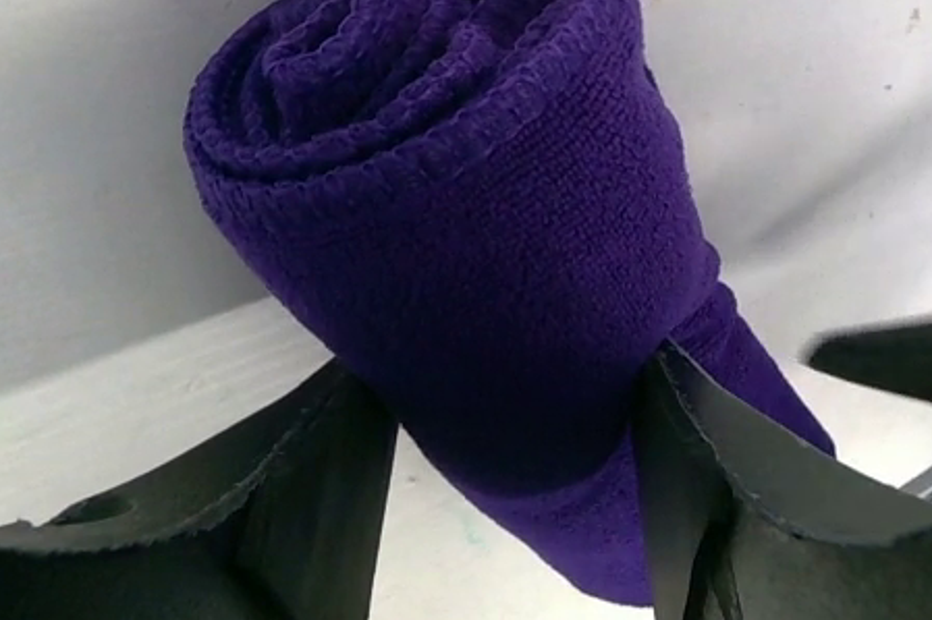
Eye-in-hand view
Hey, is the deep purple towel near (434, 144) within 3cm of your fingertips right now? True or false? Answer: false
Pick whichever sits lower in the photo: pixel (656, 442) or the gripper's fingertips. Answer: pixel (656, 442)
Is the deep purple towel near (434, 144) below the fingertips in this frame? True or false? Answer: false
